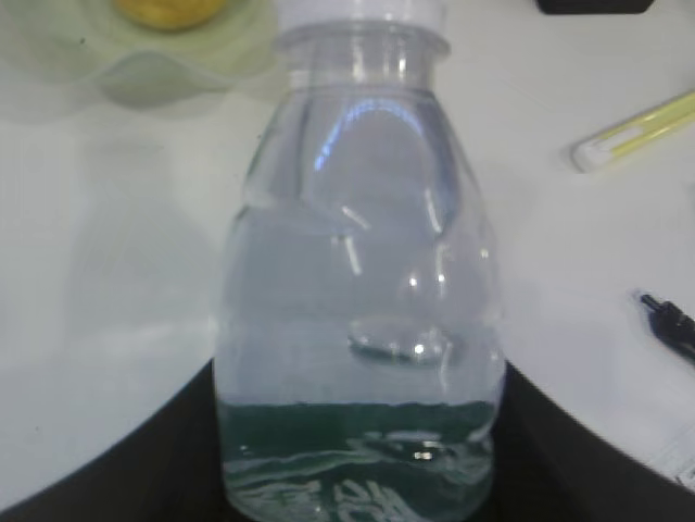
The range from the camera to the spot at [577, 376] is 22.9 cm.
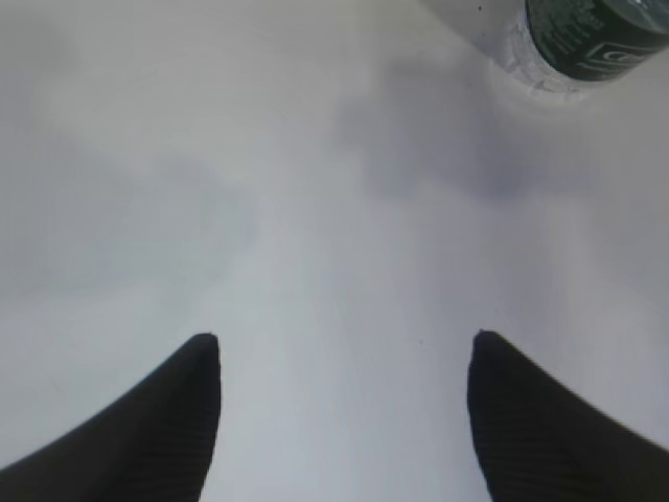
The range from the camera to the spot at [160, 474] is 8.5 cm.
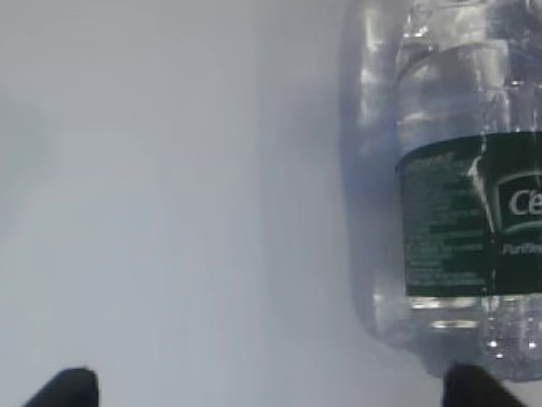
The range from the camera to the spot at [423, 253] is 27.4 cm.
